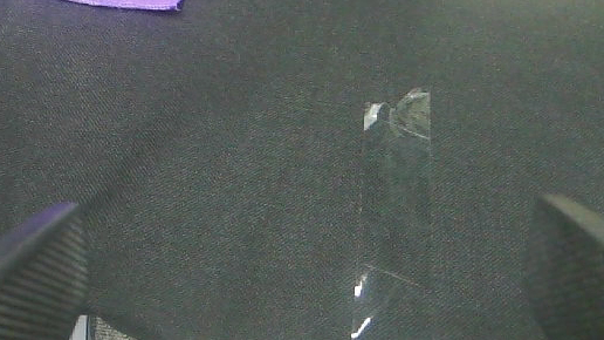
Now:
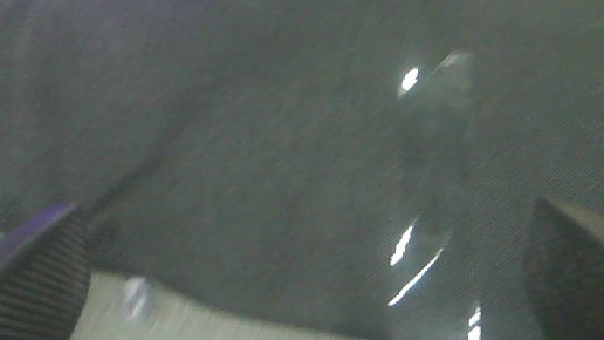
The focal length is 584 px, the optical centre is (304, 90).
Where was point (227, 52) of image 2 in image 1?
[192, 82]
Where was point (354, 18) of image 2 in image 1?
[319, 52]
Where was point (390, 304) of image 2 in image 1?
[349, 339]
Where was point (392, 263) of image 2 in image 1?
[351, 297]
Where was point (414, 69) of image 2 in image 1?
[379, 103]
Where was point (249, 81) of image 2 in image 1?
[213, 111]
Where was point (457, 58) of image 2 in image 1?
[420, 92]
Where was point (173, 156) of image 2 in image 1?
[132, 185]
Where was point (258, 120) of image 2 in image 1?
[220, 150]
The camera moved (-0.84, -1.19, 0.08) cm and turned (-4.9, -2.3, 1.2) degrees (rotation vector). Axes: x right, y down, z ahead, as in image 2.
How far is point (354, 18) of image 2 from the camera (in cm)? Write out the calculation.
Match in image 1: (319, 52)
Lens distortion: small
Without the rotation = (319, 52) rotated by (4.9, 2.3, -1.2) degrees = (341, 1)
Disparity in y = 1 - 18 = -17 px
Pixels from centre = 1 - 90 = -89 px
Depth = (focal length × move down - pixels from centre × move ahead) / disparity = (584 × (-1.19) - (-89) × 0.08) / (-17) = (-694.96 - (-7.12)) / (-17) = -687.84 / (-17) = 40.5 cm
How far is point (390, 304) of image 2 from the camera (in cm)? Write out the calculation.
Match in image 1: (349, 339)
Lens distortion: small
Without the rotation = (349, 339) rotated by (4.9, 2.3, -1.2) degrees = (375, 282)
Disparity in y = 282 - 304 = -22 px
Pixels from centre = 282 - 90 = 192 px
Depth = (focal length × move down - pixels from centre × move ahead) / disparity = (584 × (-1.19) - 192 × 0.08) / (-22) = (-694.96 - 15.36) / (-22) = -710.32 / (-22) = 32.3 cm
